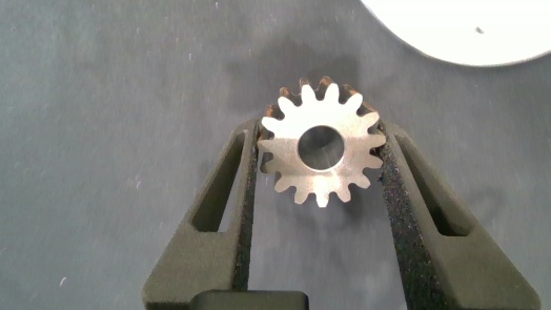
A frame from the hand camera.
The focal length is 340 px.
Of the spot at pixel column 12, row 81 and the spot at pixel column 183, row 307, which lies nearer to the camera? Answer: the spot at pixel column 183, row 307
Looking at this photo, what's the depth of the spot at pixel column 280, row 236? Answer: 17.4cm
For this image, determine the depth of the spot at pixel column 47, row 188. Answer: 16.8cm
Give the depth of the spot at pixel column 399, row 233 relative to the camera. Answer: 9.5cm
If I'm looking through this camera, how far away is the spot at pixel column 522, row 207? Answer: 16.9cm
At what distance from the camera does the spot at pixel column 467, row 249 appear? Answer: 7.2cm
